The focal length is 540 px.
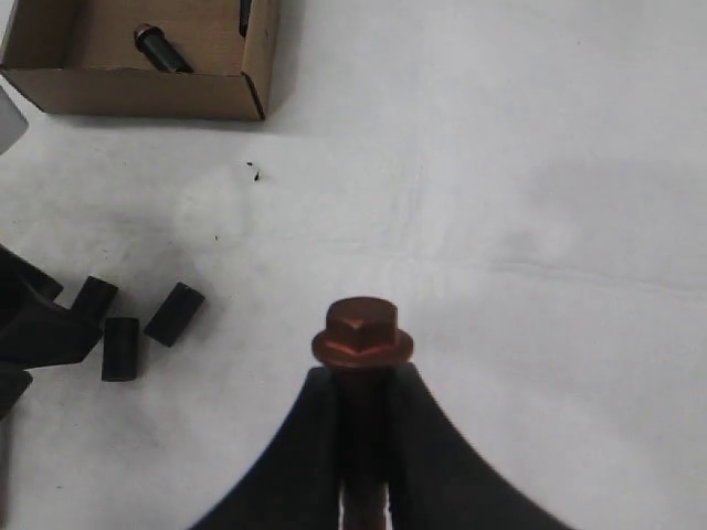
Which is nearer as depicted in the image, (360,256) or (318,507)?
(318,507)

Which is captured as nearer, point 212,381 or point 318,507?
point 318,507

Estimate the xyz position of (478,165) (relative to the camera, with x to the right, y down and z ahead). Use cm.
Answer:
(7.9, -4.9, 35.0)

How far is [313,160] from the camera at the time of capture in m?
0.355

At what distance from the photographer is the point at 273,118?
36.5 cm

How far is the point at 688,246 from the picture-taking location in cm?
32.9

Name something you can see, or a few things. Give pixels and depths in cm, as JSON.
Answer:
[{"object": "cardboard box", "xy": [133, 93], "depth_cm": 34.1}, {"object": "copper bolt", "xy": [362, 334], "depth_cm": 9.5}]

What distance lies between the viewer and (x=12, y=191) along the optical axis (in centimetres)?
35.5

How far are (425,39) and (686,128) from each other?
0.591 ft

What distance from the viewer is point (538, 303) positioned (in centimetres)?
32.1

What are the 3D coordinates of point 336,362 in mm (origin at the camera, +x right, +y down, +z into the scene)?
(-3, 22, 97)

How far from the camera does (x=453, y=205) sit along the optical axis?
0.342 metres

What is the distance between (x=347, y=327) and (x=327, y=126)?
28.2 centimetres

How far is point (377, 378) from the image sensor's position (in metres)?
0.099

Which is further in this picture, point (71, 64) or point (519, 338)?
point (71, 64)

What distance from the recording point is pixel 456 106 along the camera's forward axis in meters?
0.363

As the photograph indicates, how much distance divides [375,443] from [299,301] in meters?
0.226

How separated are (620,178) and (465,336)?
0.142m
